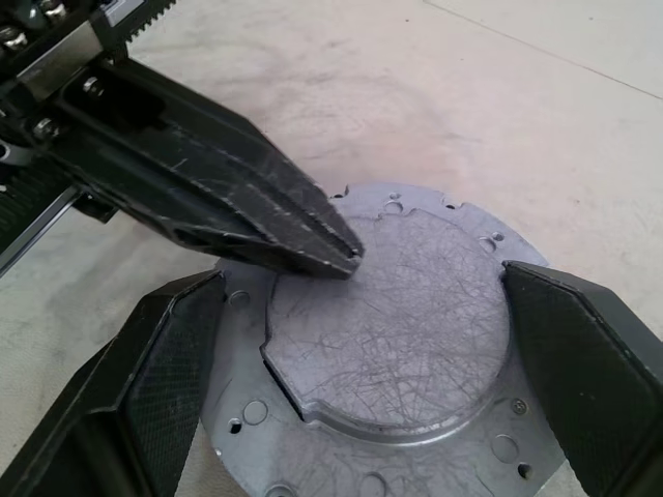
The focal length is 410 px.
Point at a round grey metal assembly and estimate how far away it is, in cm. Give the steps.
Location: (378, 382)
Endpoints: (218, 340), (512, 340)
Size in the image = 512 - 218 = 294 px
Physical size ~ 6.4 cm
Distance = focal length * physical size / size in the image = 410 * 6.4 / 294 = 8.9 cm
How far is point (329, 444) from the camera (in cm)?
7.7
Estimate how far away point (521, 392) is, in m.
0.081
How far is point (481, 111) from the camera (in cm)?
19.6
